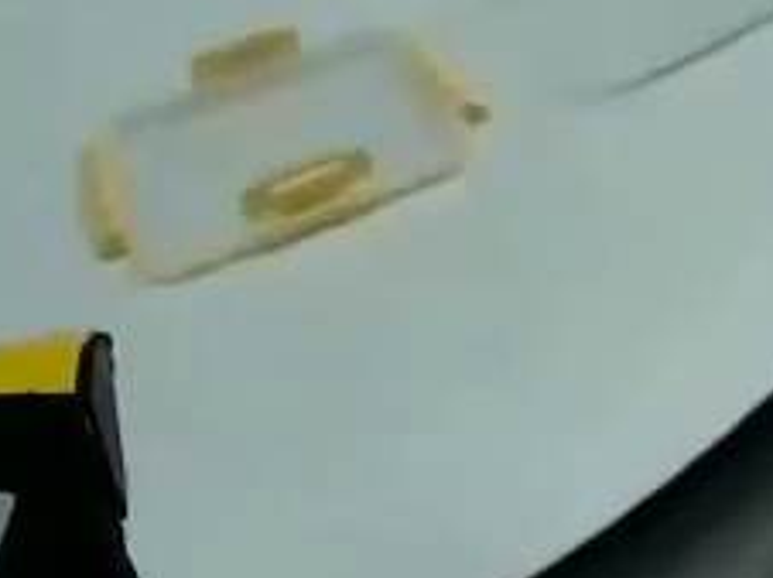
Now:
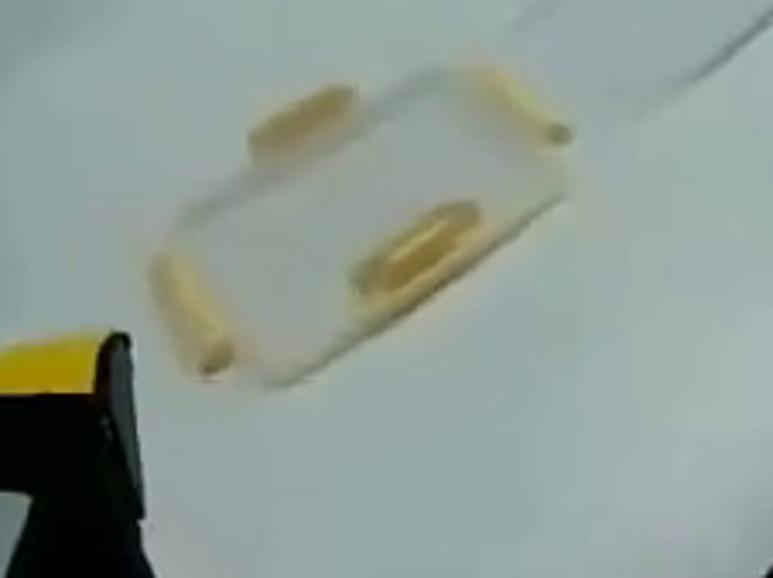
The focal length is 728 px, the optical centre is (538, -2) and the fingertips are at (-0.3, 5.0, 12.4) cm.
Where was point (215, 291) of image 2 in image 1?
[129, 192]
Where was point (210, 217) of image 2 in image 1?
[142, 128]
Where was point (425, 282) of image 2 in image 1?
[316, 217]
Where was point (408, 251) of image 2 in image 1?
[294, 185]
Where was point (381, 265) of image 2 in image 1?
[268, 192]
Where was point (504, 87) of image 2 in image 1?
[429, 61]
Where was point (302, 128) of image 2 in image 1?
[243, 62]
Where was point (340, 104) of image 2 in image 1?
[282, 47]
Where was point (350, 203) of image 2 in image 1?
[264, 136]
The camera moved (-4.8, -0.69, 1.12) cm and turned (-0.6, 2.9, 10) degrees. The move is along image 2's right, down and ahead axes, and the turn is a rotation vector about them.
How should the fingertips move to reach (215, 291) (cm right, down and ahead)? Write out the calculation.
Match in image 1: (129, 192)
Lens distortion: too large to triangulate
Estimated depth ≈ 28.0 cm
Right of the camera ≈ -14.3 cm
Down from the camera ≈ 13.0 cm
Offset = (right, down, depth) - fingertips = (-14.3, 13.0, 28.0) - (-0.3, 5.0, 12.4) = (-14.0, 8.0, 15.6) cm
Between the fingers? no
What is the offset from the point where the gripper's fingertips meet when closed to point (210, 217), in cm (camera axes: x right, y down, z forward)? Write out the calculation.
Match in image 1: (142, 128)
Lens distortion: too large to triangulate
Estimated depth ≈ 31.3 cm
Right of the camera ≈ -15.8 cm
Down from the camera ≈ 10.5 cm
Offset = (right, down, depth) - fingertips = (-15.8, 10.5, 31.3) - (-0.3, 5.0, 12.4) = (-15.5, 5.5, 18.9) cm
Between the fingers? no
